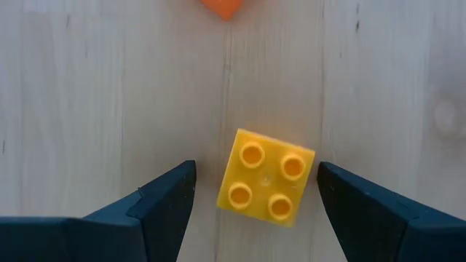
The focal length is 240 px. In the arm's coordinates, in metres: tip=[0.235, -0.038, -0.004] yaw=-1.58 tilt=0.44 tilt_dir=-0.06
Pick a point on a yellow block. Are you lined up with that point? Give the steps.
Yellow block: at (266, 178)
Spot straight below the gripper: (256, 174)
Gap right in the image ≈ 0.002 m
Gap up in the image ≈ 0.000 m
Image right, in the arm's axes = (cos(yaw), sin(yaw)) = (cos(-1.58), sin(-1.58)) = (-0.009, -1.000)
Image up, in the arm's axes = (-sin(yaw), cos(yaw)) = (1.000, -0.009)
Move = gap right * image right + gap up * image up = 0.002 * (-0.009, -1.000) + 0.000 * (1.000, -0.009) = (0.000, -0.002) m
Target = tip + move = (0.235, -0.038) + (0.000, -0.002) = (0.235, -0.040) m
Length of the move = sqrt(0.000^2 + (-0.002)^2) = 0.002 m
Lined up (within 0.02 m)? 0.002 < 0.02, so yes
